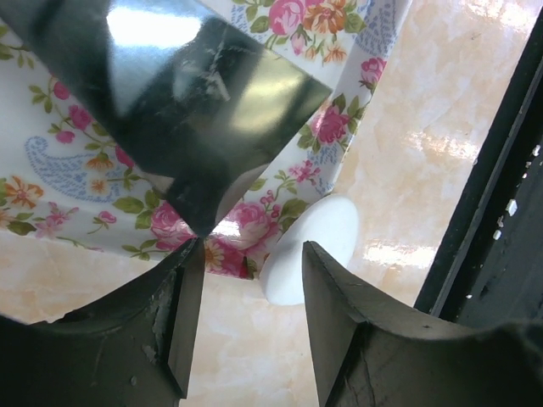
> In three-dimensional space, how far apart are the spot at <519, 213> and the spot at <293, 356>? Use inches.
approx 6.6 inches
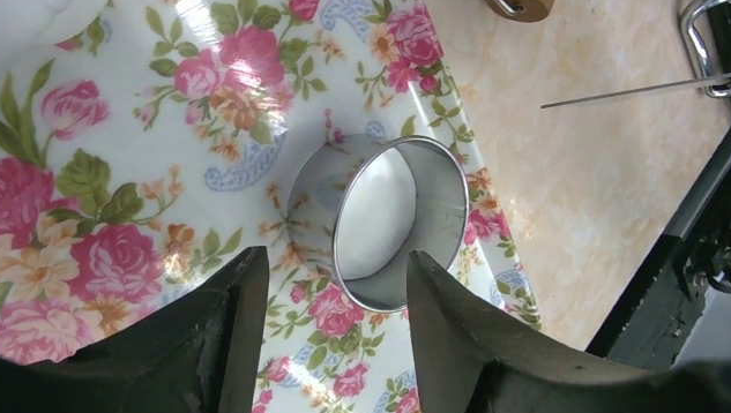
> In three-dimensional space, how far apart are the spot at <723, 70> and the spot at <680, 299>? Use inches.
approx 8.2 inches
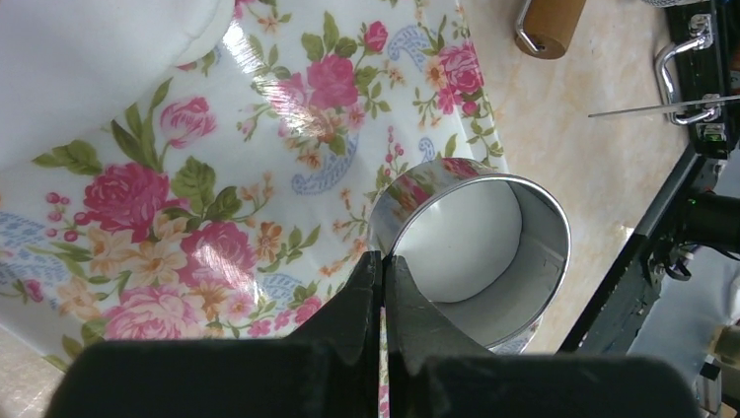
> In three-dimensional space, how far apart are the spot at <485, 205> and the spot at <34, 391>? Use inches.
approx 6.7 inches
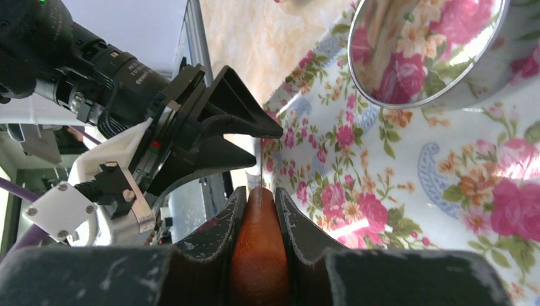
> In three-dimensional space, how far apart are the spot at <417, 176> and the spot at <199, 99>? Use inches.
approx 5.6 inches
